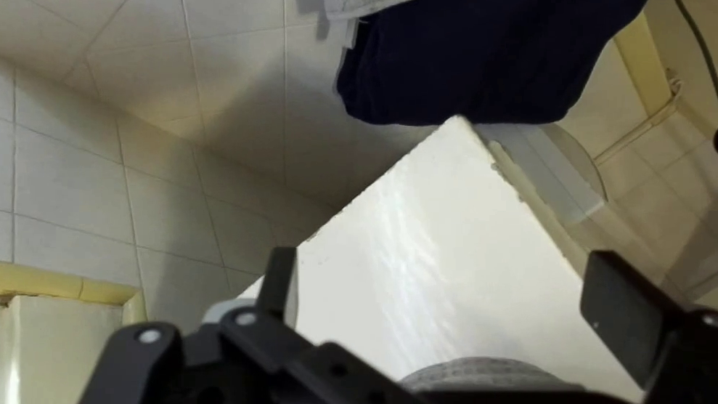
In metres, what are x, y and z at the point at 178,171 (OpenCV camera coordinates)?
(-0.214, -0.037, 0.626)

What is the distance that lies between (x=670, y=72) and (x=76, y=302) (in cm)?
105.0

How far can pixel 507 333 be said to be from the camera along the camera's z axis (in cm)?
24.5

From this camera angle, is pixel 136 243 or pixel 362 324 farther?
pixel 136 243

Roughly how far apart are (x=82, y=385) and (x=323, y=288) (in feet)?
0.683

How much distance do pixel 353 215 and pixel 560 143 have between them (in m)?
0.518

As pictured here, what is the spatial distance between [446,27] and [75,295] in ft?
1.404

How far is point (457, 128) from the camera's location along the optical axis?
295 millimetres

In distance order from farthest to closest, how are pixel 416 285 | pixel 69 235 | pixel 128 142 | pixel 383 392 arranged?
1. pixel 128 142
2. pixel 69 235
3. pixel 416 285
4. pixel 383 392

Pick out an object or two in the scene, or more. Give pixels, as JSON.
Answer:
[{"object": "mitten", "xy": [484, 374]}]

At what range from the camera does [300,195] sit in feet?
2.745

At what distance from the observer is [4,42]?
50.7 centimetres

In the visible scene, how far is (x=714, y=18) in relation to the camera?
120.1 cm

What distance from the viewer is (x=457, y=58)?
60.0 cm

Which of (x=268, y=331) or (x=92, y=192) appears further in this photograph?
(x=92, y=192)

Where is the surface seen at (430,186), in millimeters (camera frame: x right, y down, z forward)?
(39, -9, 295)

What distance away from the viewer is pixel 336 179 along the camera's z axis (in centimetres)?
85.1

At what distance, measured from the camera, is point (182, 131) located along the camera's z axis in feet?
2.191
